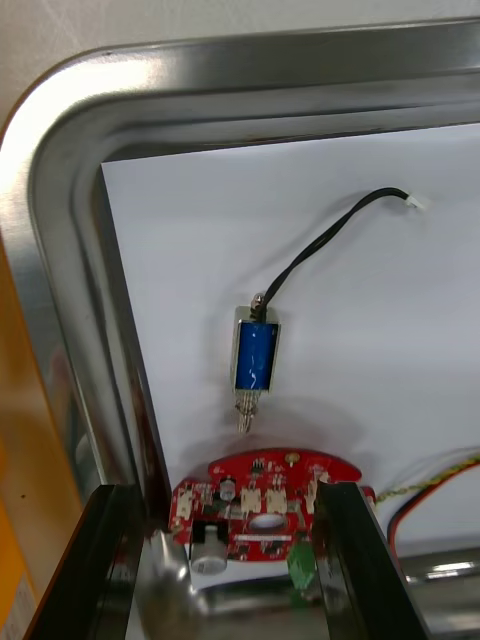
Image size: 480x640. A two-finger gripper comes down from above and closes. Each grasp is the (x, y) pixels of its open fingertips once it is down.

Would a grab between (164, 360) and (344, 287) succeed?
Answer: Yes

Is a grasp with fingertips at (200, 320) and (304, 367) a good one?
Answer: Yes

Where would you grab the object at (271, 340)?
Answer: [[200, 333], [301, 354]]

